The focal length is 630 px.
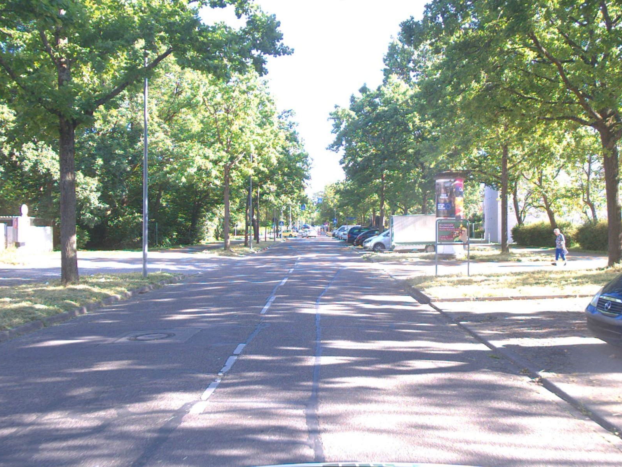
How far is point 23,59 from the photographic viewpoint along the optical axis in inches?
546

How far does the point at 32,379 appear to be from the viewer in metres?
7.19

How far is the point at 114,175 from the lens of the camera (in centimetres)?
4341

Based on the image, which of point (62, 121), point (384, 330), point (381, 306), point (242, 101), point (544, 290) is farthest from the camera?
point (242, 101)

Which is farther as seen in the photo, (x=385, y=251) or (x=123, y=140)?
(x=123, y=140)

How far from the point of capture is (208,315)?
11.8 meters

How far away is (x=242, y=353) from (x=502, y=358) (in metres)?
3.31

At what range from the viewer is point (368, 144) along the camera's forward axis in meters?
52.8

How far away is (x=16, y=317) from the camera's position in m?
11.4

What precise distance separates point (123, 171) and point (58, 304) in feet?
108

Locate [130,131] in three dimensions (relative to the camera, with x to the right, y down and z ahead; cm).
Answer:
(-1279, -688, 4518)

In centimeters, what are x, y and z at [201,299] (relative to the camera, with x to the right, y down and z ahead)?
(-256, 147, 1494)

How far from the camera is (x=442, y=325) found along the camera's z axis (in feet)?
34.9

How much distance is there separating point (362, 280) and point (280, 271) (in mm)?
5531

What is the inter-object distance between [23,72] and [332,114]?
34154 millimetres

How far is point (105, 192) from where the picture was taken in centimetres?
4320

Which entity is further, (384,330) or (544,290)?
(544,290)

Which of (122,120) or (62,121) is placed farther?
(122,120)

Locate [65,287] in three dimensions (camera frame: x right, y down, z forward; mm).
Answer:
(-6146, 1277, 16001)

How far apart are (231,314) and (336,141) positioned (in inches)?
1419

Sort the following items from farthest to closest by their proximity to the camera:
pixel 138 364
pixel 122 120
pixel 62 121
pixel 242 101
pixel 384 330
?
pixel 122 120 → pixel 242 101 → pixel 62 121 → pixel 384 330 → pixel 138 364

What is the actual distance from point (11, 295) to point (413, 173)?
3822 centimetres

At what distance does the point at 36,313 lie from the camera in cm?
1212
